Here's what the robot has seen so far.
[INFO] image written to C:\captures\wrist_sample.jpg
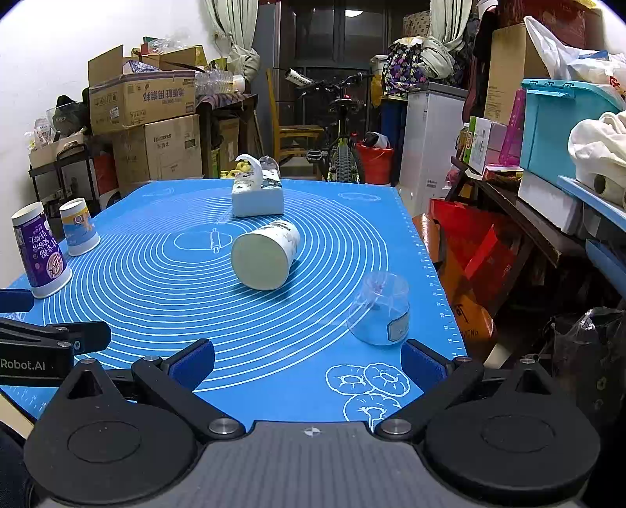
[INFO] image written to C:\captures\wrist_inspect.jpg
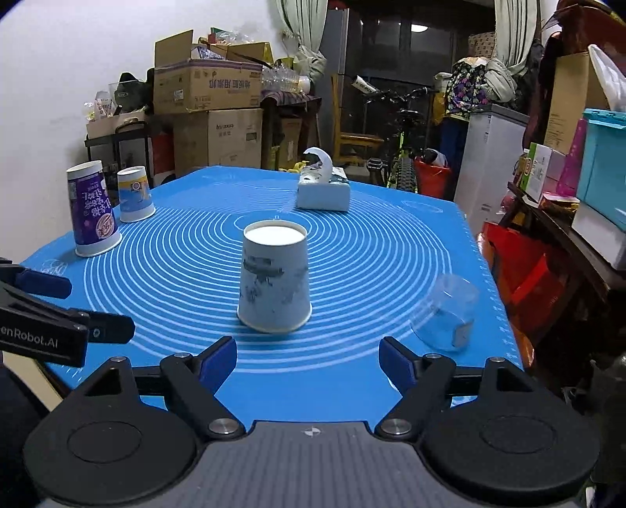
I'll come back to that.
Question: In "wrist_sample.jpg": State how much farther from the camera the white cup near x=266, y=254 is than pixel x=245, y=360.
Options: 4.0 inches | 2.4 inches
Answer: 2.4 inches

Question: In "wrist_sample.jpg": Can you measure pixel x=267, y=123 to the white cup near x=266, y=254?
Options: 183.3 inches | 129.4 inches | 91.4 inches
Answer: 91.4 inches

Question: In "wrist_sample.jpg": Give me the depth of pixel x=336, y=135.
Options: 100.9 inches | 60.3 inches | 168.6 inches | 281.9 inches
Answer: 60.3 inches

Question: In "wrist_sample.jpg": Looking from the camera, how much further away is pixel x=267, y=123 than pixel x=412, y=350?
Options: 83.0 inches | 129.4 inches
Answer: 83.0 inches

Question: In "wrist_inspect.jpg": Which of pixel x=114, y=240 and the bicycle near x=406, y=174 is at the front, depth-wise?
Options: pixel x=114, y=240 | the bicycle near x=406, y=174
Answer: pixel x=114, y=240

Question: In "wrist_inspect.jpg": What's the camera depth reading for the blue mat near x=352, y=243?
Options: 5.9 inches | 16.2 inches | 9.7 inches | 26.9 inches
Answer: 16.2 inches

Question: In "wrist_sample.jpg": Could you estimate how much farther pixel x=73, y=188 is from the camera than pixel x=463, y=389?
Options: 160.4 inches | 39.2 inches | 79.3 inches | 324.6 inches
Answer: 39.2 inches

